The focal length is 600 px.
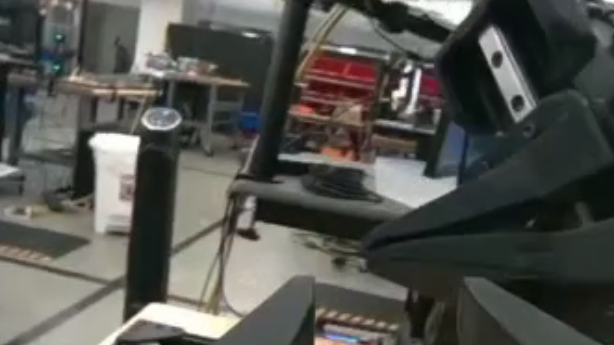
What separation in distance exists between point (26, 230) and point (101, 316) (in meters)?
1.174

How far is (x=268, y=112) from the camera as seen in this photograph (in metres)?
1.078

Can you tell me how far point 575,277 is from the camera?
0.531 feet

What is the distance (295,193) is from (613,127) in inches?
33.67

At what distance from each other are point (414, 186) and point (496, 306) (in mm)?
960

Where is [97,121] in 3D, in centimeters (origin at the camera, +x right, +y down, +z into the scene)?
(-161.6, -39.0, 474.7)

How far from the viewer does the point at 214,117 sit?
5.751 meters

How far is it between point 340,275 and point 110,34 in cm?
326.0

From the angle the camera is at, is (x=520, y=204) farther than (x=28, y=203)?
No

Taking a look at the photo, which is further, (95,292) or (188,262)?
(188,262)

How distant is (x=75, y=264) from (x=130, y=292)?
140.4cm

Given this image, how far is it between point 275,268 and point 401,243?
3501mm

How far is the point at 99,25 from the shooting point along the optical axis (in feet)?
17.938

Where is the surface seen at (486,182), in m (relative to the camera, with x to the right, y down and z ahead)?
(0.053, 0.003, 0.175)

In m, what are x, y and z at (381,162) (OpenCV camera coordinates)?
(0.144, -0.019, 1.152)

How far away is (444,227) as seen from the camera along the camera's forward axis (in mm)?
166

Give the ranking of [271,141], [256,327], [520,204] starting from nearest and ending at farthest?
[256,327], [520,204], [271,141]

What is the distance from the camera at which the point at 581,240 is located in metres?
0.165

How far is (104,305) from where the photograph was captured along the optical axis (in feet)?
9.204

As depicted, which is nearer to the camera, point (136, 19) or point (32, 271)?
point (32, 271)

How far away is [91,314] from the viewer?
2700 mm

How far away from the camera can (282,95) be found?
3.515ft

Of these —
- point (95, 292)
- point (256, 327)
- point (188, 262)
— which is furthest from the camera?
point (188, 262)
